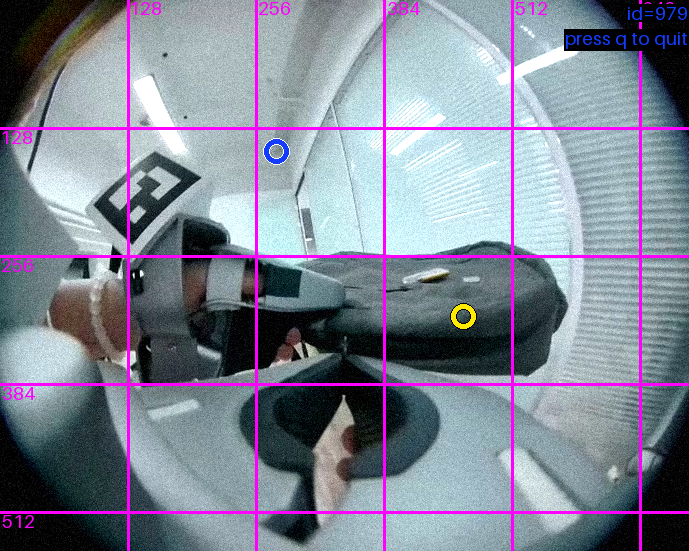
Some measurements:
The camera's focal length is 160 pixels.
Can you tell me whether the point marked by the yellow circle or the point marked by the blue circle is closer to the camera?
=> The point marked by the yellow circle.
